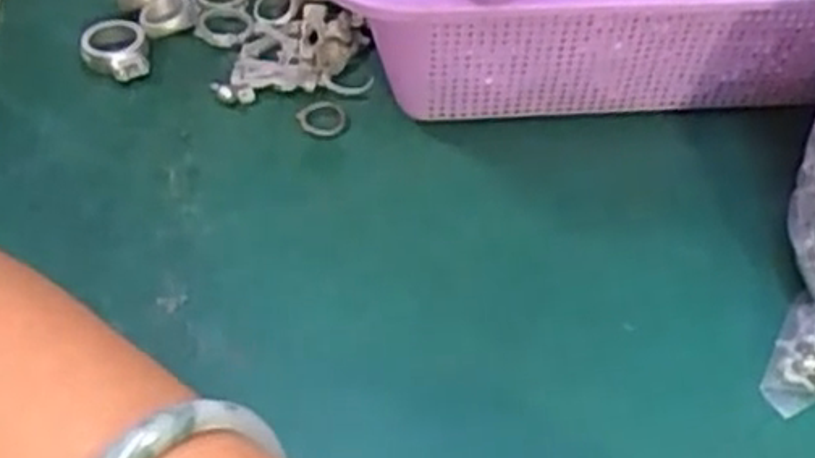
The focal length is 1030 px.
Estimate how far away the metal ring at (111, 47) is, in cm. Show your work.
Opposite edges: (79, 50), (149, 50)
True span ≈ 2.9 cm
Span in the image = 149 - 79 = 70 px
Depth = focal length * true span / span in the image = 1030 * 2.9 / 70 = 42.7 cm
